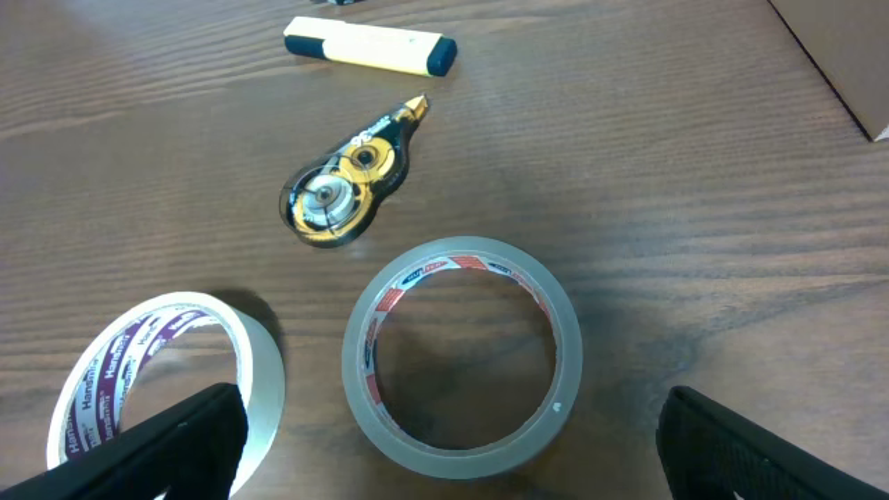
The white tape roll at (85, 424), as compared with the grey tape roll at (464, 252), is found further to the left in the image.
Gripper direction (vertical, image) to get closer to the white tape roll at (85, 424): down.
